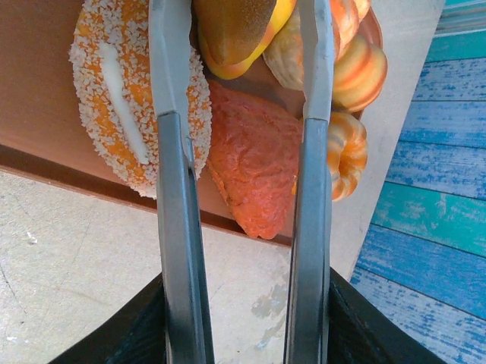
For the tray at pixel 45,114 to get to the rough orange loaf at pixel 254,174, it must be dragged across the image to the right.
Direction to move the gripper sideways, toward the seeded orange loaf at pixel 125,99: left.
The way the tray at pixel 45,114 must go, vertically in the frame, to land at the rough orange loaf at pixel 254,174 is down.
the depth move for the seeded orange loaf at pixel 125,99 to reach the rough orange loaf at pixel 254,174, relative to the camera, is farther
